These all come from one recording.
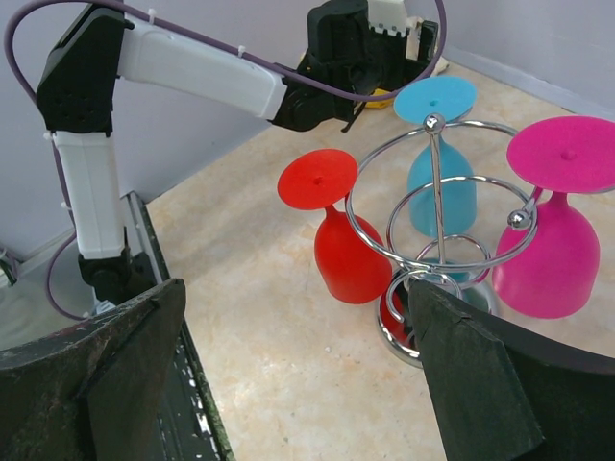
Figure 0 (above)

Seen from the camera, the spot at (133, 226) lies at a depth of 77.4 cm.
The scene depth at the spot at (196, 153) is 87.0 cm.
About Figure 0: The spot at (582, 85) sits 59.7 cm from the camera.
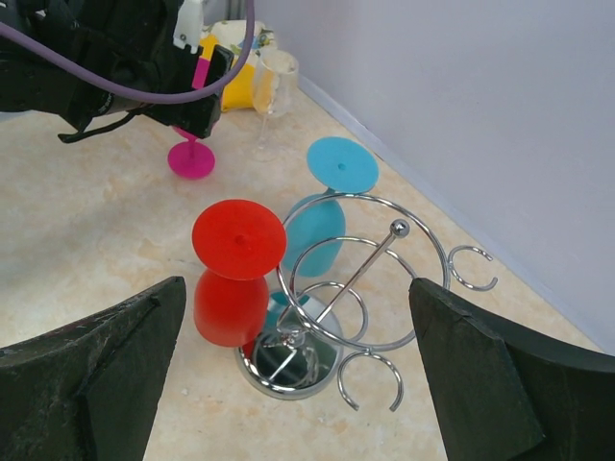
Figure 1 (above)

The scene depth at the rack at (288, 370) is 47.5 cm.
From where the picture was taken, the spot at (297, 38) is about 79.0 cm away.
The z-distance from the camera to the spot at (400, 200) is 70.7 cm.
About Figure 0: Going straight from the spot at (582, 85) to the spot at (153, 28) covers 63.8 cm.
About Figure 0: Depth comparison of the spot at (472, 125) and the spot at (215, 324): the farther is the spot at (215, 324).
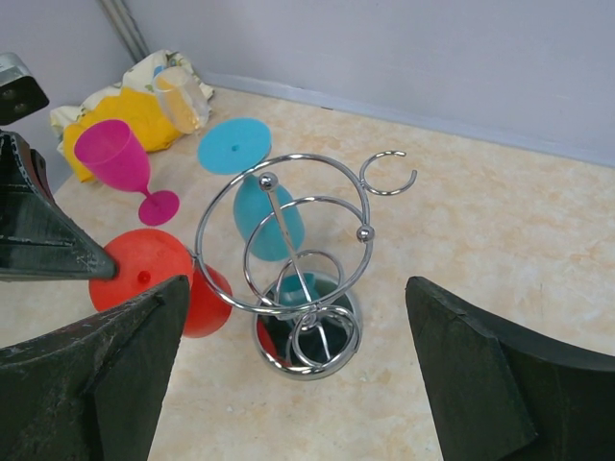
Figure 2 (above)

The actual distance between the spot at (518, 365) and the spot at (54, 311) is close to 66.6 cm.
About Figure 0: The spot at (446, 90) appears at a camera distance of 36.0 cm.
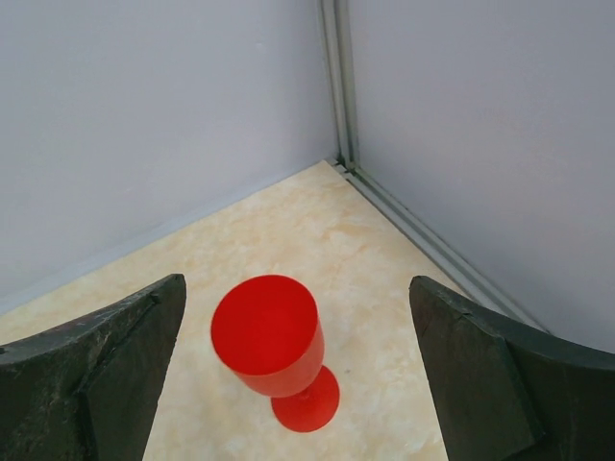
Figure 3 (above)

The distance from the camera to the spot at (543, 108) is 32.1 cm.
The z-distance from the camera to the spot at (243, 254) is 54.8 cm.
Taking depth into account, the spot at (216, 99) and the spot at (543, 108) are 40.6 cm apart.
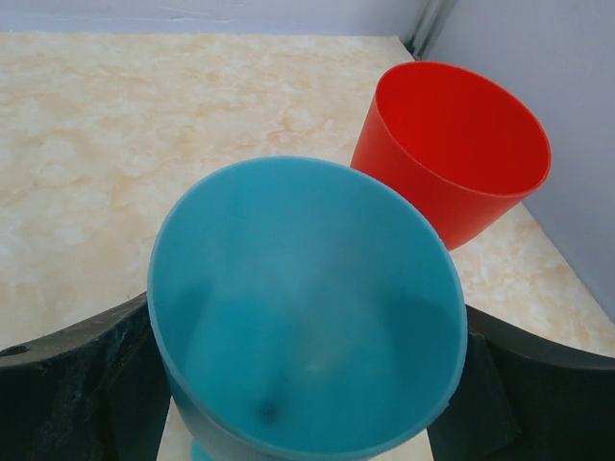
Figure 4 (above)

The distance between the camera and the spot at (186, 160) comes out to 32.9 cm.
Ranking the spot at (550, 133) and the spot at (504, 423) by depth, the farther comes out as the spot at (550, 133).
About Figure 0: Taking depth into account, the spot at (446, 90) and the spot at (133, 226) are 65.6 cm apart.
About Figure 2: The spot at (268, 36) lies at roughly 68.4 cm from the camera.
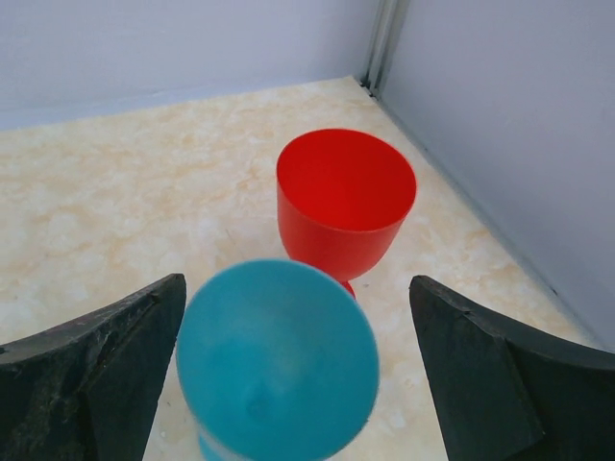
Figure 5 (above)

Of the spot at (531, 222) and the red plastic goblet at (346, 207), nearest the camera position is the red plastic goblet at (346, 207).
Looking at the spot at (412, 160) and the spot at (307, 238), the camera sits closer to the spot at (307, 238).
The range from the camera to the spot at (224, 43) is 50.1 cm.
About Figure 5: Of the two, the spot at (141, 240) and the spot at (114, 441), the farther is the spot at (141, 240).
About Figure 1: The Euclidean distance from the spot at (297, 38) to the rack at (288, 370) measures 66.3 cm.
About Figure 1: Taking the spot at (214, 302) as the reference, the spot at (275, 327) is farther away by 13.6 cm.
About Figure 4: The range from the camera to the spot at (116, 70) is 37.3 cm.
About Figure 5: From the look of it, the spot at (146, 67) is 48.4 cm from the camera.
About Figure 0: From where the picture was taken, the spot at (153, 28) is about 37.2 cm away.
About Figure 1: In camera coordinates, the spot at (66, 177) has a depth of 55.9 cm.
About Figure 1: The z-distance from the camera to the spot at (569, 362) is 6.9 cm.
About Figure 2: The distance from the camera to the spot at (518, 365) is 7.4 cm.
